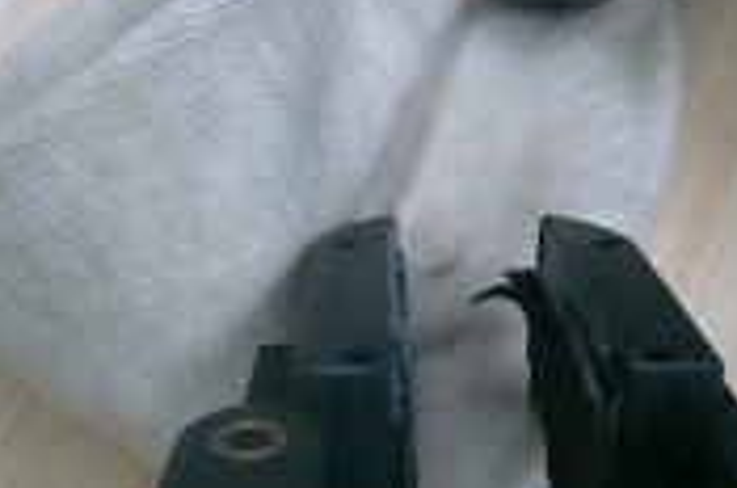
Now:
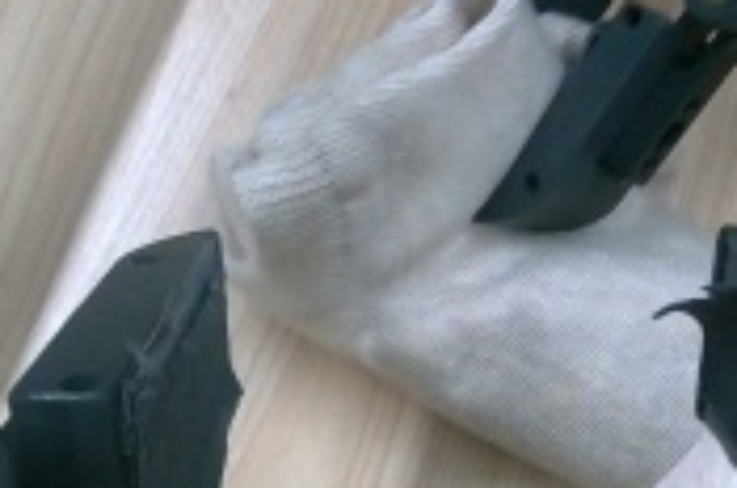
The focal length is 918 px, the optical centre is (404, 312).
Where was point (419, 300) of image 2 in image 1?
moved
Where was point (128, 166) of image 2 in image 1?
out of view
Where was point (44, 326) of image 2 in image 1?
out of view
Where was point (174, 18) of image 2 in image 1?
out of view
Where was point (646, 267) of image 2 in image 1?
hidden
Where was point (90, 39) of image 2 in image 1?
out of view
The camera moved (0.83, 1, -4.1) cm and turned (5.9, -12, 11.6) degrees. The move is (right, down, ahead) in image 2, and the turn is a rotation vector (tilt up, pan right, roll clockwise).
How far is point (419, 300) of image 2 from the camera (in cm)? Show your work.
Match in image 1: it moved, so can't triangulate
Depth ≈ 14.0 cm
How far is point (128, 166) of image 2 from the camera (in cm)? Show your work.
Match in image 1: out of view, so can't triangulate
Depth ≈ 17.1 cm
